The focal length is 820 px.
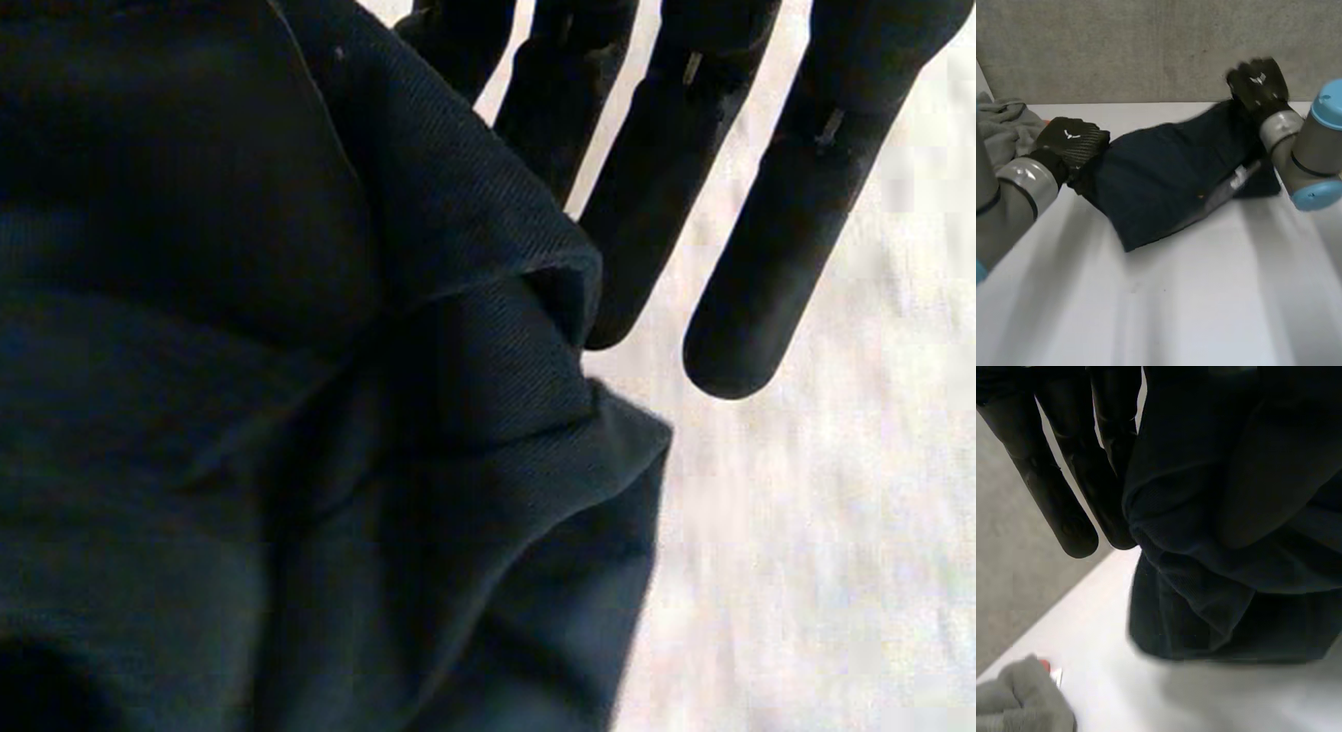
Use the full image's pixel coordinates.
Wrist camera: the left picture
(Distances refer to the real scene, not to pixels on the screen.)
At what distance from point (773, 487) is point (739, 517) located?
26 millimetres

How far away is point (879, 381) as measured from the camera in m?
0.477

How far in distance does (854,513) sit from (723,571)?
0.268ft

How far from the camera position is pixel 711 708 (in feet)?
1.515

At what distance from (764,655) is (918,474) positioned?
0.135m

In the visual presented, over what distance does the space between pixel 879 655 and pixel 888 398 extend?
14.4 cm

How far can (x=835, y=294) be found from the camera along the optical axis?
1.615 feet

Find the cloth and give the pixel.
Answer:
(238,499)

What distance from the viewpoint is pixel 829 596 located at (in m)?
0.459

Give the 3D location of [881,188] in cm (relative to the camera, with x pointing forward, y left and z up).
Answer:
(49.8, -24.1, 10.9)

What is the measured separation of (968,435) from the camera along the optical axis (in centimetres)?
46.1

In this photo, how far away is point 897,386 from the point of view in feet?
1.556

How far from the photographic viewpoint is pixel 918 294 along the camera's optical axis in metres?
0.482

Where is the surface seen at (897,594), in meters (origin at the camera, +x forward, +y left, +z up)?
(0.453, -0.228, -0.128)

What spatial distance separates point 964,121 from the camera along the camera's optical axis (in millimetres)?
496
